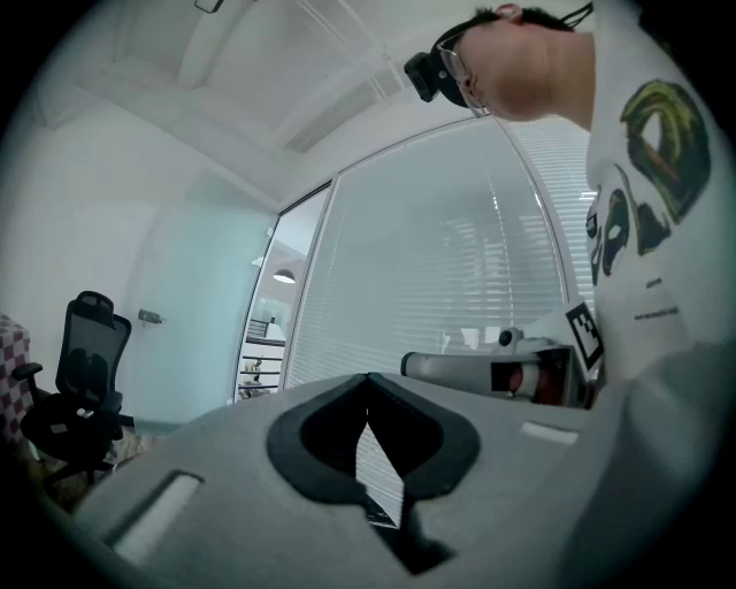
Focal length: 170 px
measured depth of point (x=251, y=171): 58.7 inches.
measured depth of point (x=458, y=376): 3.8 inches.
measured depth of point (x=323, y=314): 31.9 inches.
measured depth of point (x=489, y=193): 20.9 inches.
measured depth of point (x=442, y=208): 24.8 inches.
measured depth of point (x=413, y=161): 32.1 inches.
